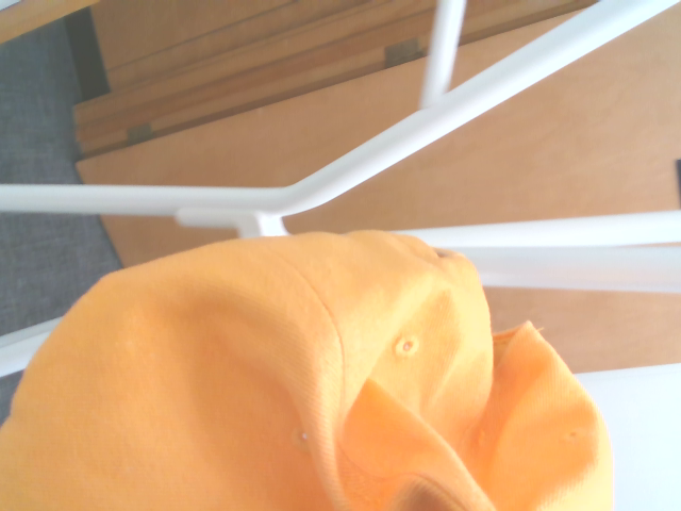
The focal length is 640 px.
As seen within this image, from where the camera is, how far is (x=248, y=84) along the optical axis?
6.276 ft

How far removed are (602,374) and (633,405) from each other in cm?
10.7

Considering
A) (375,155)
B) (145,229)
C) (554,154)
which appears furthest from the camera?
(145,229)

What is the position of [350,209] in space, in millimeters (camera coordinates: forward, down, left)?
(1911, -120, -26)

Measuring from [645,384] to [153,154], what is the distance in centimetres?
157.2

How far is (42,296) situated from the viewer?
6.327ft

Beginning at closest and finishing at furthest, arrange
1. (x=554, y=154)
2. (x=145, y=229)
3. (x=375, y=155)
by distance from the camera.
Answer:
(x=375, y=155), (x=554, y=154), (x=145, y=229)

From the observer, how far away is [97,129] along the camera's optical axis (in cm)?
212.3

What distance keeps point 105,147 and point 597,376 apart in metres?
1.651

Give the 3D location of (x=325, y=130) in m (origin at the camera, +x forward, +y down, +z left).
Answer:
(1.839, -0.340, 0.048)

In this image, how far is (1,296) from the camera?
179.4cm

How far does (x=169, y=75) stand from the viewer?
6.623 feet

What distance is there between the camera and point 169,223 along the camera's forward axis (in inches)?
83.89

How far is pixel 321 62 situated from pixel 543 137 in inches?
25.17

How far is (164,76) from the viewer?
2026 millimetres

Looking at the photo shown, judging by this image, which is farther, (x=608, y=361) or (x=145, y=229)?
(x=145, y=229)

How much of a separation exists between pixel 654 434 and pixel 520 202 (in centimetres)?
70.1

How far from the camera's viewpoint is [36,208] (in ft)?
1.517

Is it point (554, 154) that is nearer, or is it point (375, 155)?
point (375, 155)

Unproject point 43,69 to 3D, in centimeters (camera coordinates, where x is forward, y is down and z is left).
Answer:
(203.9, -56.3, 93.5)

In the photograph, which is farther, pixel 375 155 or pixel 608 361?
pixel 608 361

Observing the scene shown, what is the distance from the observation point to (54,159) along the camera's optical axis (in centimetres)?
204.3

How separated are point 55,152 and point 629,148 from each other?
5.497 feet
